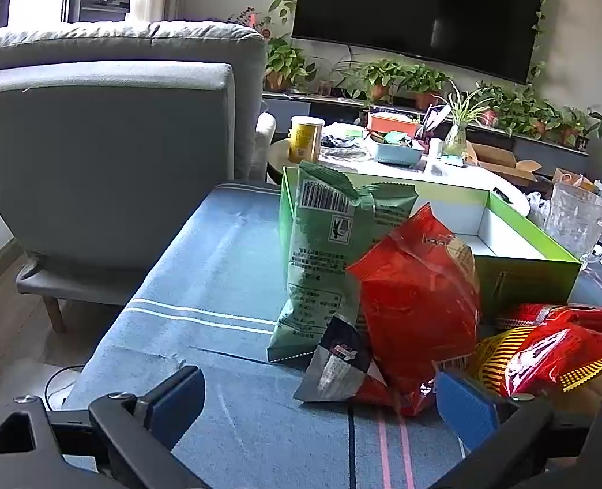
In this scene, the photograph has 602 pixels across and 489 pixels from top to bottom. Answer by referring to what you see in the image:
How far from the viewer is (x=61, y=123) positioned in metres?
0.584

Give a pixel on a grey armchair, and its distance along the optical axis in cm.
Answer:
[105, 140], 62.1 cm

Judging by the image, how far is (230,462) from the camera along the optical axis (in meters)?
0.211

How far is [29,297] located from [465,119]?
4.862 feet

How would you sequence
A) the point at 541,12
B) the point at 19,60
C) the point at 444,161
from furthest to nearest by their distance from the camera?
the point at 541,12
the point at 444,161
the point at 19,60

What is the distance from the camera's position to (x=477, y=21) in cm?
232.3

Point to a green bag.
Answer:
[324,256]

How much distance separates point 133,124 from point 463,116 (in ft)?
3.610

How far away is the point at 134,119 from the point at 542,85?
2.868 m

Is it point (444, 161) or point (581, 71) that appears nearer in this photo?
point (444, 161)

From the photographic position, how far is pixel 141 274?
3.001 ft

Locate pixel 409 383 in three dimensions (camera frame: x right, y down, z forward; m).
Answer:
(0.069, 0.089, 0.260)

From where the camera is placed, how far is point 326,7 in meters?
2.312

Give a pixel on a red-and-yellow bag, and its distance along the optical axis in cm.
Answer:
(561, 360), 18.7 cm

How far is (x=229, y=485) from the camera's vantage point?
0.646ft

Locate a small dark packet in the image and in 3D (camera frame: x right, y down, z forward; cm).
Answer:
(339, 365), at (2.3, 7.3, 25.3)

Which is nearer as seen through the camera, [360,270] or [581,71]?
[360,270]

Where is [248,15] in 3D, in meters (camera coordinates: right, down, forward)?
(-0.307, -1.314, 2.221)

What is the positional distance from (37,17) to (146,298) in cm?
163.2

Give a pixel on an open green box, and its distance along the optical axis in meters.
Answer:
[526,267], 0.335 meters

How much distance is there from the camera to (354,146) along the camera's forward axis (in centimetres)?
124.3

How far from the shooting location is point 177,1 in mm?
2155

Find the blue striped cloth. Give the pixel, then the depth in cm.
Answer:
(226, 290), 36.7 cm
